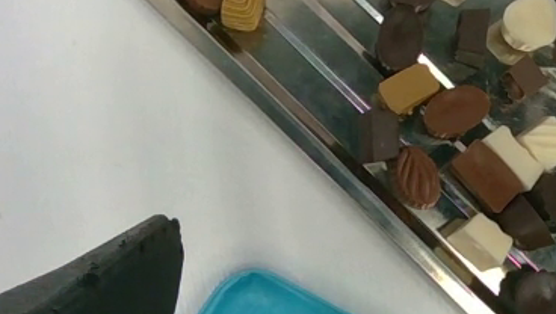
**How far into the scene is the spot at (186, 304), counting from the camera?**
Approximately 33.8 centimeters.

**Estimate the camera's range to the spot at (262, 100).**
Approximately 34.8 centimeters.

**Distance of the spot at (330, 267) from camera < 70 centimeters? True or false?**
True.

